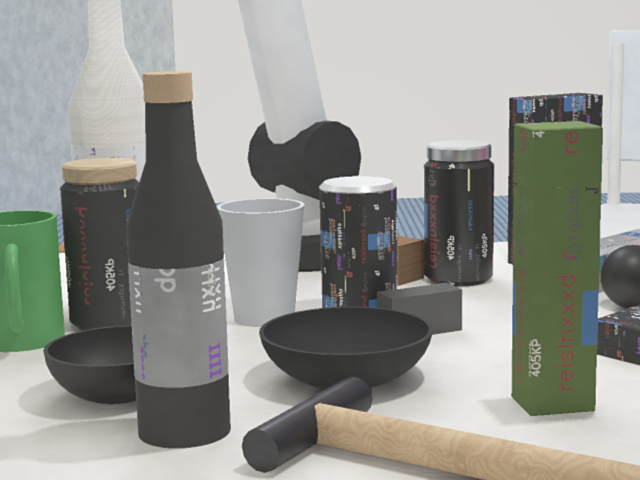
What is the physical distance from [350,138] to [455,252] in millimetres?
180

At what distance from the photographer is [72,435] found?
738 millimetres

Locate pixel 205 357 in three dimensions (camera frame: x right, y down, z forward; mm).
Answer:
(-71, 73, 706)

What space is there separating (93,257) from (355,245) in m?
0.220

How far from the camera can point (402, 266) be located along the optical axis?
43.77 inches

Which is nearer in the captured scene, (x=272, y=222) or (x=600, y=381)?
(x=600, y=381)

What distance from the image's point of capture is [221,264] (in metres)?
0.711

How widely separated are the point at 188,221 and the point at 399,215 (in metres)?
4.406

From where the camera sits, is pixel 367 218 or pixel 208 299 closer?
pixel 208 299

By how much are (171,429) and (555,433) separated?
0.795ft

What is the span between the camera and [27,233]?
909 millimetres

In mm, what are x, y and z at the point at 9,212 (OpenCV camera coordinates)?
(-264, -23, 969)

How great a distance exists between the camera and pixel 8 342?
3.022ft

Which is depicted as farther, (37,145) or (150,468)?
(37,145)

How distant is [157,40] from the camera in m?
6.009

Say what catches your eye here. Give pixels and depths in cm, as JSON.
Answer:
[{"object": "bottle", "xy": [177, 280], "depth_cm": 69.0}, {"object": "bowl", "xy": [345, 339], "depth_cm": 88.4}]

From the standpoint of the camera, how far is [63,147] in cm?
530.3

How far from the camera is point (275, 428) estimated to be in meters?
0.672
